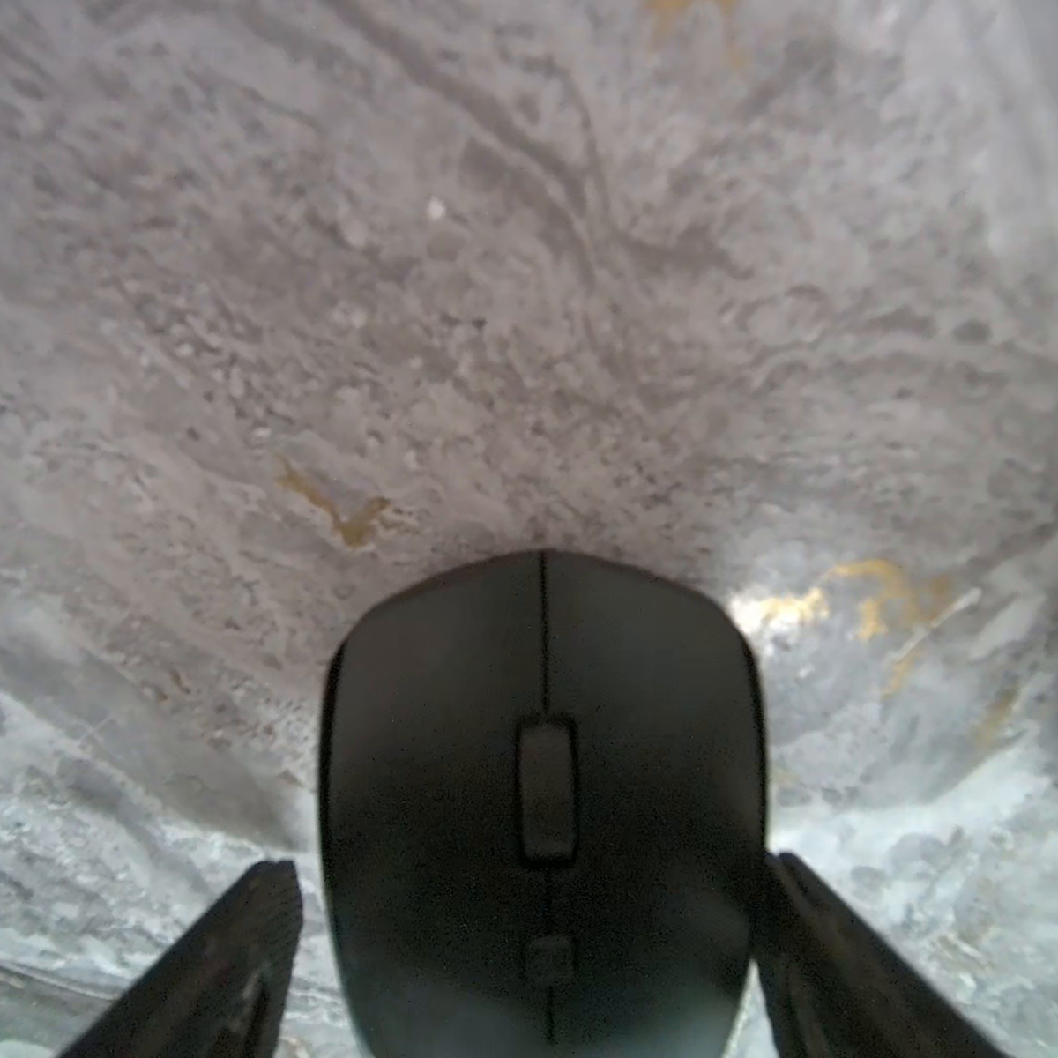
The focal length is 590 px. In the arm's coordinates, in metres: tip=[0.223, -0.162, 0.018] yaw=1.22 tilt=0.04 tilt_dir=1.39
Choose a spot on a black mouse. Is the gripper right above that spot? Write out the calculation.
Black mouse: pixel (565, 868)
Going straight down, the gripper lands at: (523, 876)
Offset right in the image ≈ 0.005 m
Offset up in the image ≈ 0.022 m
Image right, in the arm's axes = (cos(yaw), sin(yaw)) = (cos(1.22), sin(1.22)) = (0.344, 0.939)
Image up, in the arm's axes = (-sin(yaw), cos(yaw)) = (-0.939, 0.344)
Move = offset right · image right + offset up · image up = 0.005 · (0.344, 0.939) + 0.022 · (-0.939, 0.344) = (-0.019, 0.012) m
Target = tip + move = (0.223, -0.162) + (-0.019, 0.012) = (0.204, -0.150) m
Distance to move = √((-0.019)² + 0.012²) = 0.022 m
Lined up (within 0.02 m)? 0.022 ≥ 0.02, so no
